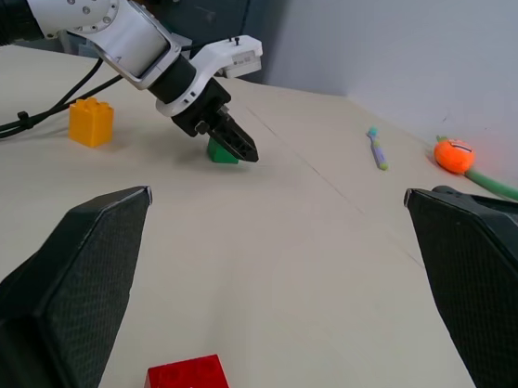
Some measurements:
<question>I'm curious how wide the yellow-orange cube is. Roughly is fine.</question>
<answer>Approx. 40 mm</answer>
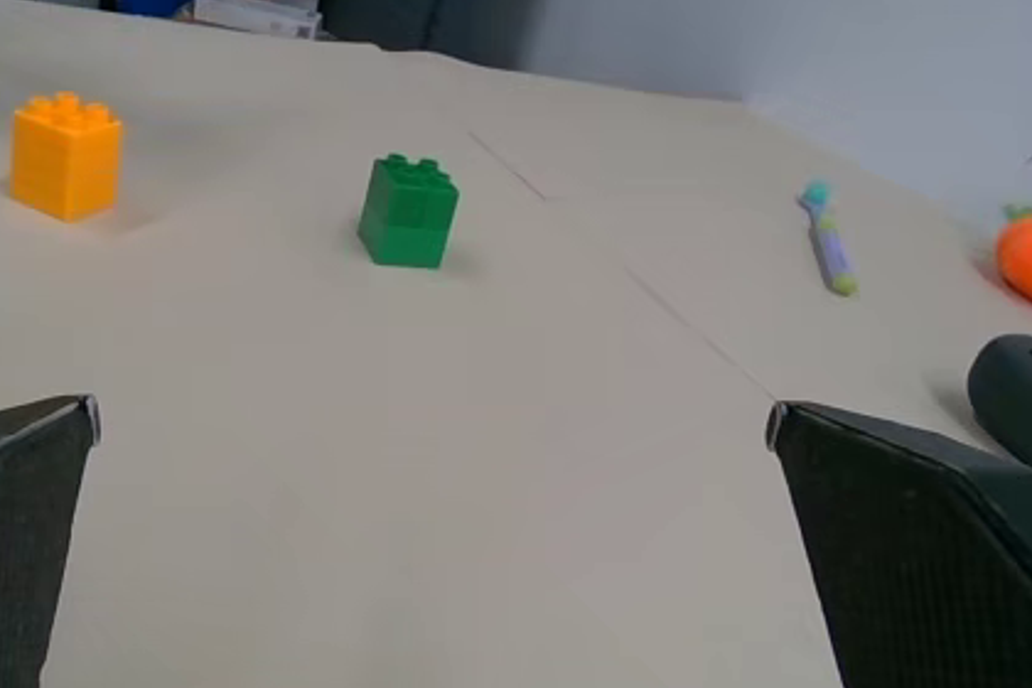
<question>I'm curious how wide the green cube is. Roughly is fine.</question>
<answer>Approx. 38 mm</answer>
